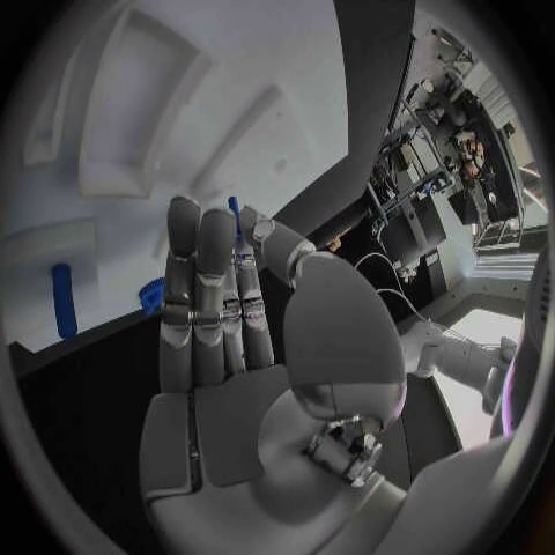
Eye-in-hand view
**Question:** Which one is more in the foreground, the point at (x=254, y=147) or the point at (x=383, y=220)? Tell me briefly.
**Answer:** Closer: the point at (x=254, y=147)

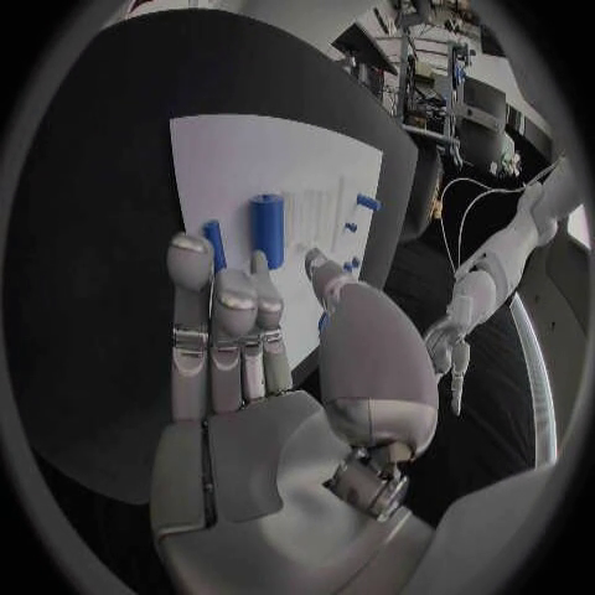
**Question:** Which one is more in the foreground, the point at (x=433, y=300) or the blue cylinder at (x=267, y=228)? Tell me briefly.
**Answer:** Closer: the blue cylinder at (x=267, y=228)

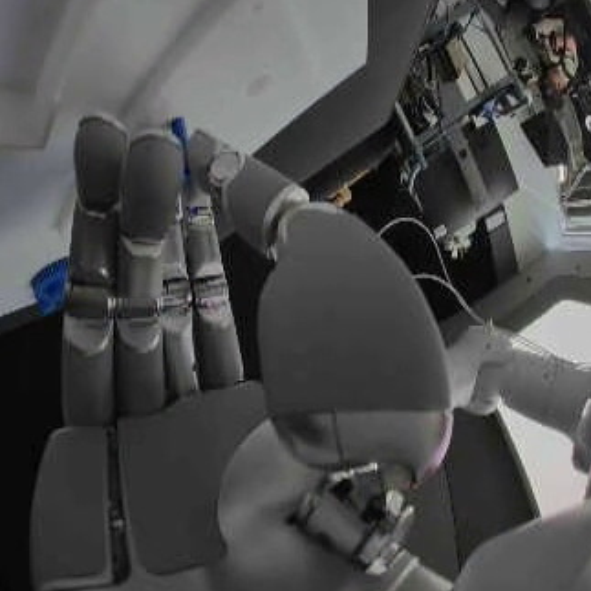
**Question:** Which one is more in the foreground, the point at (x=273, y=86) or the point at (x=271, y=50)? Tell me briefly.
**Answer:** Closer: the point at (x=271, y=50)

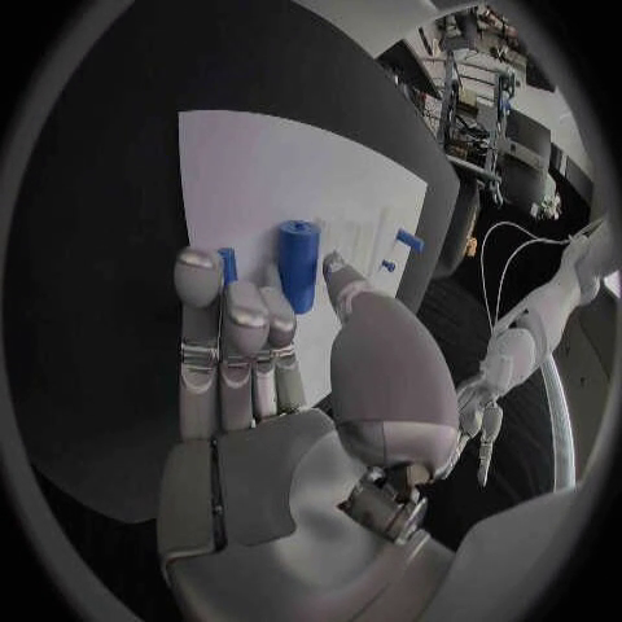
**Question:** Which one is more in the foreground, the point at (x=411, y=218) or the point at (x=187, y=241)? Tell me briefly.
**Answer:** Closer: the point at (x=187, y=241)

